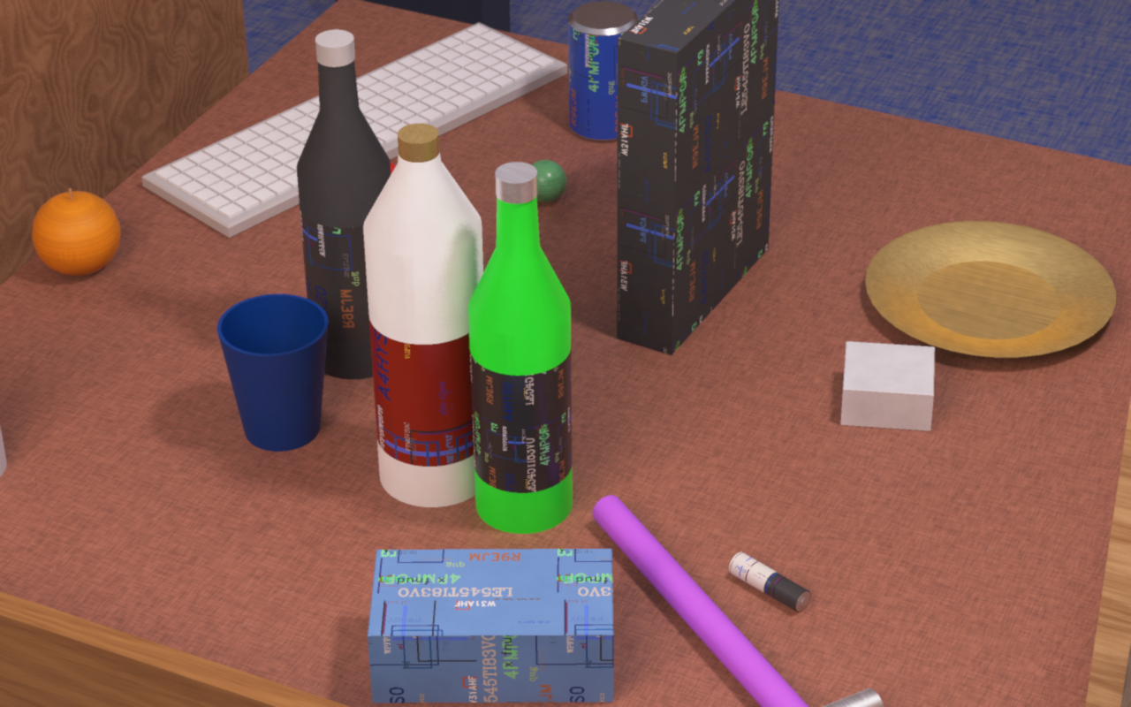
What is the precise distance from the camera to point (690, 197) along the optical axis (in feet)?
6.810

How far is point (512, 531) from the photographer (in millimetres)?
1941

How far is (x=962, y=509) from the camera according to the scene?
1961 millimetres

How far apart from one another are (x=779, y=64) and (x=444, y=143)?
1.861m

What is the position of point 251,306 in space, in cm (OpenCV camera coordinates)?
(-25.3, -3.8, 202.8)

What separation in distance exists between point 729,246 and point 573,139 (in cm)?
30.9

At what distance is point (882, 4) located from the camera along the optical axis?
172.55 inches

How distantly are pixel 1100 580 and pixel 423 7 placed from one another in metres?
2.458

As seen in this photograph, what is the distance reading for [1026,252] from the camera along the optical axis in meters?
2.245

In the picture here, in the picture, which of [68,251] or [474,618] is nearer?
[474,618]

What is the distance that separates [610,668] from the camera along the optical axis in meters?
1.766

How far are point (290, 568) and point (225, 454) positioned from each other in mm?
158

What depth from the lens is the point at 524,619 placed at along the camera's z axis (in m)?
1.761

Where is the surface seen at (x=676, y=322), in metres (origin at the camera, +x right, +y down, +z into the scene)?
(0.094, -0.026, 2.124)

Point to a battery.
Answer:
(770,581)

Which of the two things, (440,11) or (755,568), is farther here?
(440,11)

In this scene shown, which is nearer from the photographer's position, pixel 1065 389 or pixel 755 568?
pixel 755 568

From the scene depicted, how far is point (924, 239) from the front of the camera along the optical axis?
7.402ft

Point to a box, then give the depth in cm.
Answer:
(888, 386), 203.3 cm
